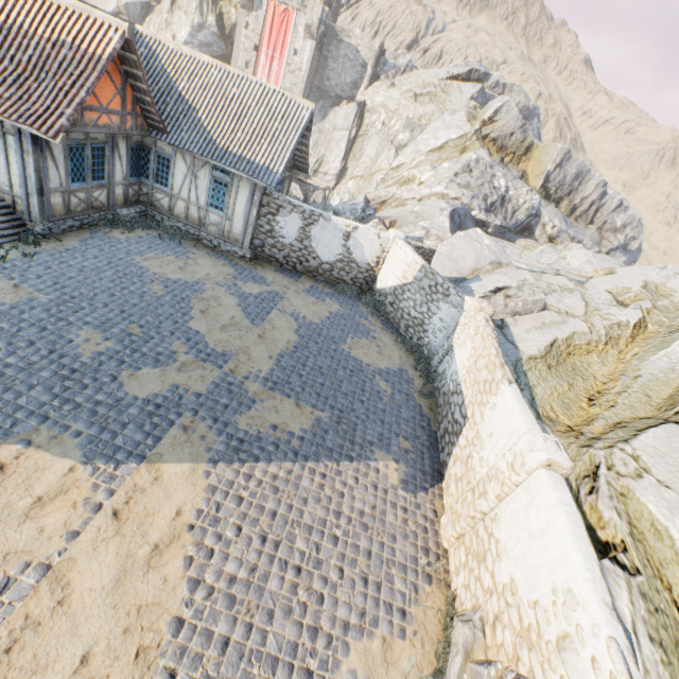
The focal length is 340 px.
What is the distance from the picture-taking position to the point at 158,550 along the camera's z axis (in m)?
5.45

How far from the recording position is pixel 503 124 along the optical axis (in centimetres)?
2888

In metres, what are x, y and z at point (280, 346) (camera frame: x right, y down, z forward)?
(-1.89, 0.22, 10.91)

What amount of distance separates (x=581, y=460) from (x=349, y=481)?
17.3 ft

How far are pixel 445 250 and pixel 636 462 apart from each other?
11203mm

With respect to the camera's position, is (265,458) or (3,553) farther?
(265,458)

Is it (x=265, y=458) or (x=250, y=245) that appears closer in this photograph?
(x=265, y=458)

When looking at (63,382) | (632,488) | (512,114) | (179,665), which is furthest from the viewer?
(512,114)

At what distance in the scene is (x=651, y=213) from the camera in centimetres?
5378

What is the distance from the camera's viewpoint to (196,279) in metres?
12.3

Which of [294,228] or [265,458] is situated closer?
[265,458]

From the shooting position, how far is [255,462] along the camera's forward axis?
730 centimetres

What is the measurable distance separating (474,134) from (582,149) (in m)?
48.9

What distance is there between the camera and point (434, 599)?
6352 mm

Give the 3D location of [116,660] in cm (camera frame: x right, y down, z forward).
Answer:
(-286, 411, 435)

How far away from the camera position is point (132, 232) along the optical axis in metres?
13.4

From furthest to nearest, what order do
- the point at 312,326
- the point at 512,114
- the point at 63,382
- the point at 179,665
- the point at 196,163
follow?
the point at 512,114 > the point at 196,163 > the point at 312,326 > the point at 63,382 > the point at 179,665

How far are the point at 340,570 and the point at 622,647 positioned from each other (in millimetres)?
4025

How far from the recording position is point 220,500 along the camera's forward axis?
6.41m

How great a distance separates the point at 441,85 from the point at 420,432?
41.7 meters

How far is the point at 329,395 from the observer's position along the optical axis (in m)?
9.88

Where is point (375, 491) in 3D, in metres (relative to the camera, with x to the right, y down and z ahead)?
(0.82, 3.49, 7.79)

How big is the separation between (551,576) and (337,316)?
34.6ft
